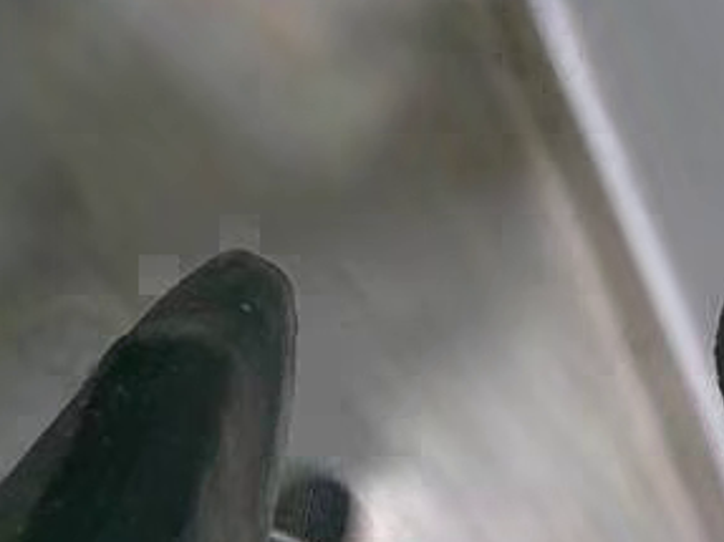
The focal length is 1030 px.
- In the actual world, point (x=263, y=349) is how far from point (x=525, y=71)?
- about 593 mm
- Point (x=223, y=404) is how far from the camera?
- about 72 mm
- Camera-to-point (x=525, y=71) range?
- about 650 mm
